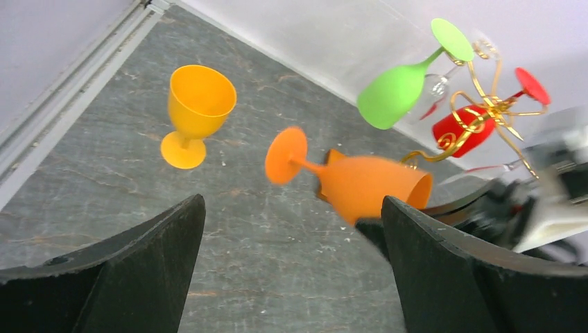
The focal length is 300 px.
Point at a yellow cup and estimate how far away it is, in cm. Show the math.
Pixel: (202, 93)
Opposite edges: (169, 114), (224, 121)
Size in the image = sqrt((224 - 169)^2 + (121 - 114)^2) = 55 px
Actual size ≈ 7.3 cm
Distance from the camera = focal length * actual size / size in the image = 300 * 7.3 / 55 = 39.8 cm
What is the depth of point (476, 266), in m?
0.072
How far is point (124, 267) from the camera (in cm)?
7.9
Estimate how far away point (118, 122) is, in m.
0.485
